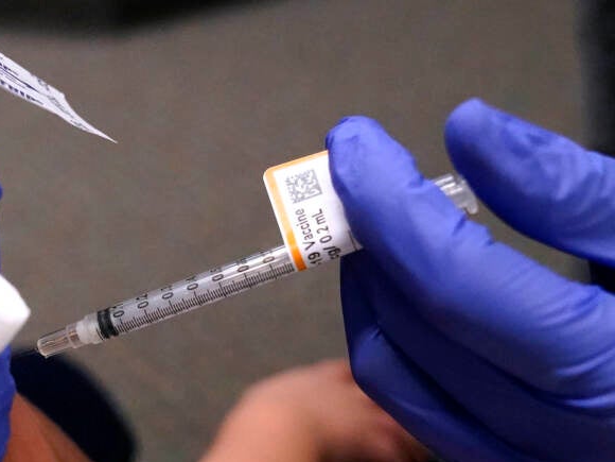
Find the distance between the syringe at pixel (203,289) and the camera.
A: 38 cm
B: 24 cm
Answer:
B: 24 cm
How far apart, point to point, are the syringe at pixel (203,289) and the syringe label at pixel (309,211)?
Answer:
4 cm
